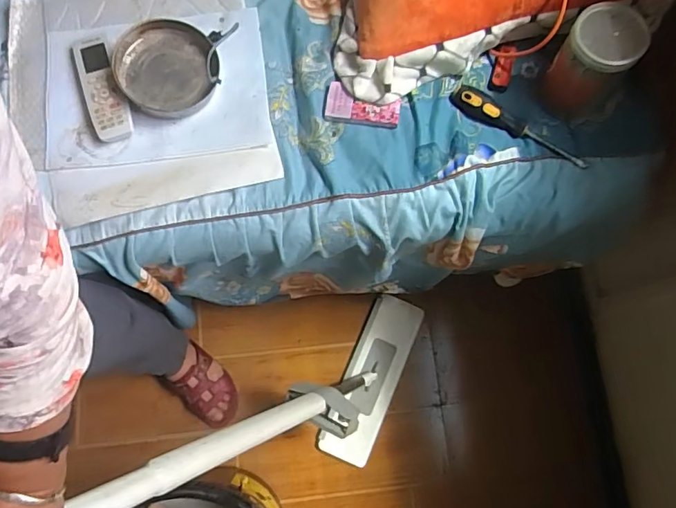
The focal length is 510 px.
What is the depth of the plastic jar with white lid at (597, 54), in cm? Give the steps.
Edges: (631, 6), (556, 114)
Physical span across the line of sight ~ 16.8 cm
Span in the image = sqrt((631 - 556)**2 + (114 - 6)**2) = 131 px
Depth = focal length * physical span / span in the image = 510 * 16.8 / 131 = 65.4 cm
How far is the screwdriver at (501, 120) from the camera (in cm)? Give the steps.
Edges: (453, 93), (588, 165)
Physical span across the line of sight ~ 20.7 cm
Span in the image = sqrt((588 - 453)**2 + (165 - 93)**2) = 153 px
Depth = focal length * physical span / span in the image = 510 * 20.7 / 153 = 69.0 cm
